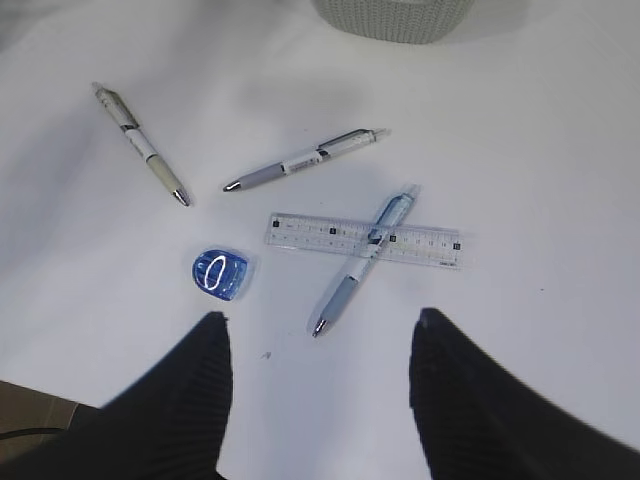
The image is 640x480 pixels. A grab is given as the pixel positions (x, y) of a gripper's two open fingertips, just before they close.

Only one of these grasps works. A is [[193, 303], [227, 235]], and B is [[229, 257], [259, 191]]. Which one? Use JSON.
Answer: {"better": "A", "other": "finger_hits_object"}

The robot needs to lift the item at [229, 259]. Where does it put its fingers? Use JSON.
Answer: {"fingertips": [[207, 307], [234, 241]]}

